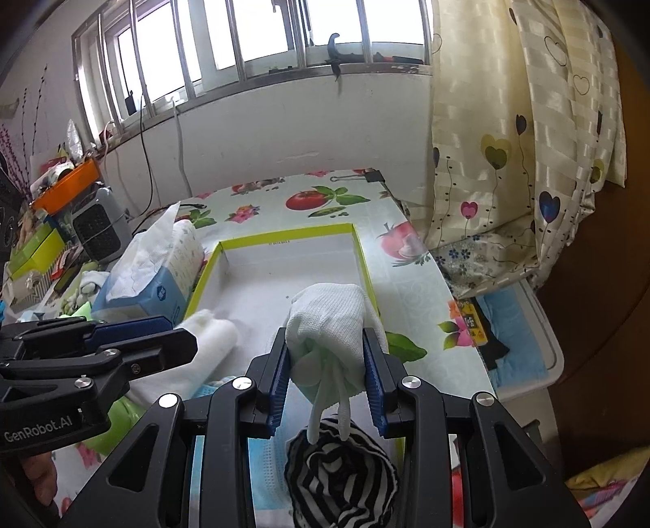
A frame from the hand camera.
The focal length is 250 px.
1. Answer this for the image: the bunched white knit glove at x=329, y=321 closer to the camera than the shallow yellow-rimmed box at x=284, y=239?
Yep.
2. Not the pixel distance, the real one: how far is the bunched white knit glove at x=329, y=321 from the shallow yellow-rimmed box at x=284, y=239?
Approx. 173 mm.
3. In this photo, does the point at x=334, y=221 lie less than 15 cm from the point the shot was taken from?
Nope.
